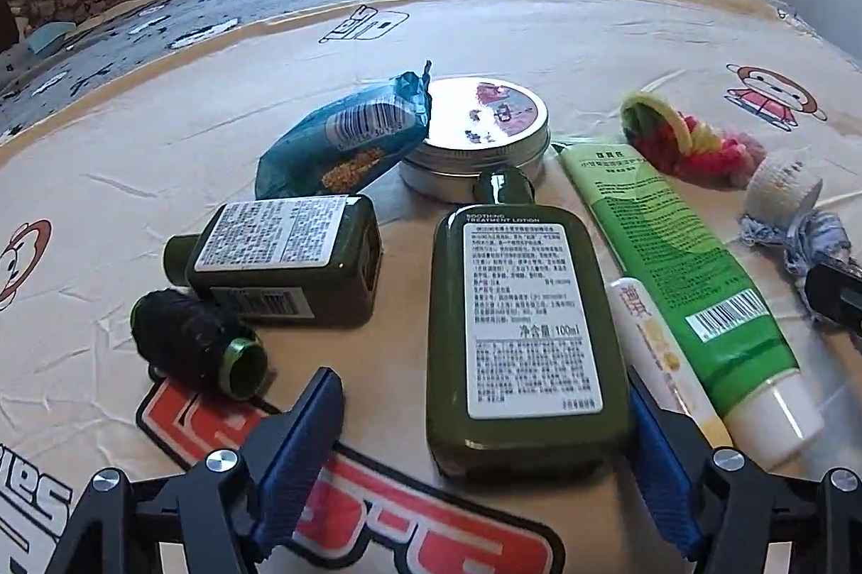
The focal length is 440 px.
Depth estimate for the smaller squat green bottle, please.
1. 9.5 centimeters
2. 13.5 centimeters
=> 1
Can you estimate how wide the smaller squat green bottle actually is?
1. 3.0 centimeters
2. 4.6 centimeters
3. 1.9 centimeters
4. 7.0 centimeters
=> 2
